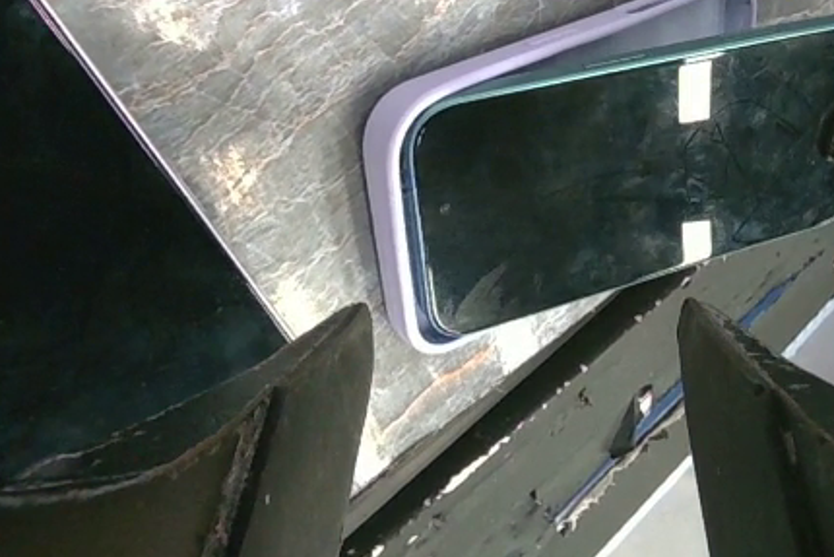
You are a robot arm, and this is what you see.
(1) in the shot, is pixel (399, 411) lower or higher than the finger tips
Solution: Pixel (399, 411) is lower in the shot.
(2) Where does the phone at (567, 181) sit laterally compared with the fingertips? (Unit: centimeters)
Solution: It comes to 1.1 centimeters right.
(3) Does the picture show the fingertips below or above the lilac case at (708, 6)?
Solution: The fingertips appear below the lilac case at (708, 6) in the picture.
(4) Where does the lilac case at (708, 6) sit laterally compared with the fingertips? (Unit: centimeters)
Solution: It comes to 5.7 centimeters right.
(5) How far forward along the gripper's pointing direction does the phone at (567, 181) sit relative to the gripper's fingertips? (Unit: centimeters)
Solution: 5.4 centimeters or so.
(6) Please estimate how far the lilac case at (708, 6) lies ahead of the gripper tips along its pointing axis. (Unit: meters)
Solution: 0.124 meters in the pointing direction.
